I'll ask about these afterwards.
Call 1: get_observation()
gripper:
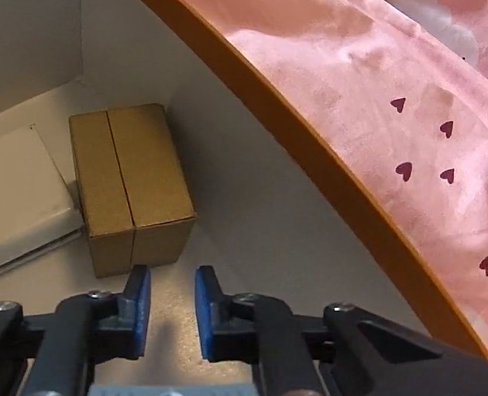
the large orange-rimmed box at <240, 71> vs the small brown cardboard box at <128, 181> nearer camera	large orange-rimmed box
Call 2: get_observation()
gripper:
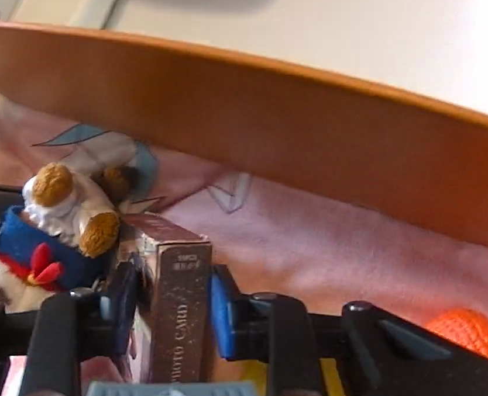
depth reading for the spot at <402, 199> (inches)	5.8
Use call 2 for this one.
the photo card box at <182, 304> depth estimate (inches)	4.7
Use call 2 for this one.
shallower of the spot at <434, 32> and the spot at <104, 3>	spot at <434, 32>
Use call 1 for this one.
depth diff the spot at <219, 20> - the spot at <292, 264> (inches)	4.3
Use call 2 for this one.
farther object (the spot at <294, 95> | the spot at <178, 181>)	spot at <178, 181>
